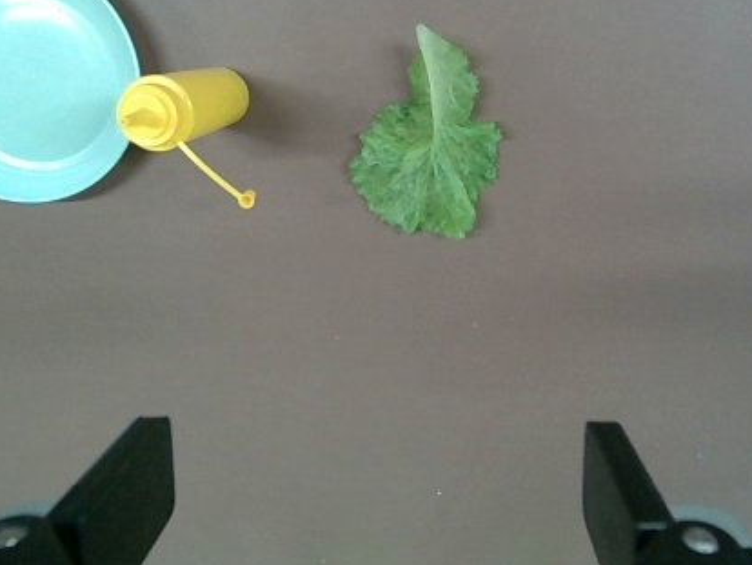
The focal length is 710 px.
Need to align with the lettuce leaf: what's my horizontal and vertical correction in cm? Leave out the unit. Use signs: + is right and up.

0.9, 2.6

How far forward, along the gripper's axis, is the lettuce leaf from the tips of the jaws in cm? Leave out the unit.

41.0

